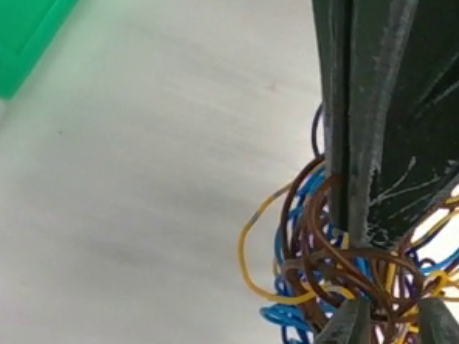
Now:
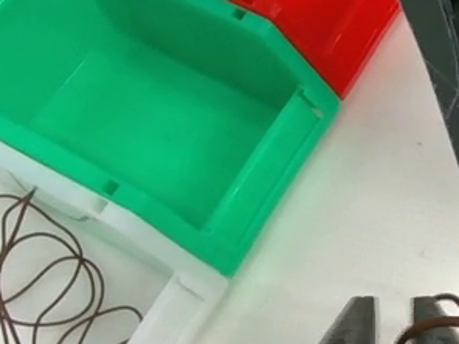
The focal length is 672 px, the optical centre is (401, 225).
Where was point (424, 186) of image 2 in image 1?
[278, 2]
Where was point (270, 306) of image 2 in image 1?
[66, 142]
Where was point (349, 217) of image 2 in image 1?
[178, 32]
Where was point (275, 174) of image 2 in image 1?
out of view
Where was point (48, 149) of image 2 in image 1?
out of view
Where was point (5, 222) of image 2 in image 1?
out of view
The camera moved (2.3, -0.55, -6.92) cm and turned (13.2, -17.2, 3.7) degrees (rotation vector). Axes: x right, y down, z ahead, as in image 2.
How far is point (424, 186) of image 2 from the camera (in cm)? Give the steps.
Same point in image 1: (278, 2)
Lens distortion: small
Without the rotation = (278, 2) rotated by (-13.2, 17.2, -3.7) degrees = (475, 168)
Parallax in x = 475 - 424 = 51 px
Pixels from centre = 475 - 401 = 74 px
Depth = (focal length · move right - pixels from centre · move ahead) / parallax = (672 · 2.3 - 74 · (-6.92)) / 51 = (1545.6 - (-512.08)) / 51 = 2057.68 / 51 = 40.3 cm
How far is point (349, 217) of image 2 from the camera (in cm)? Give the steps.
Same point in image 1: (178, 32)
Lens distortion: small
Without the rotation = (178, 32) rotated by (-13.2, 17.2, -3.7) degrees = (386, 206)
Parallax in x = 386 - 349 = 37 px
Pixels from centre = 386 - 401 = -15 px
Depth = (focal length · move right - pixels from centre · move ahead) / parallax = (672 · 2.3 - (-15) · (-6.92)) / 37 = (1545.6 - 103.8) / 37 = 1441.8 / 37 = 39.0 cm
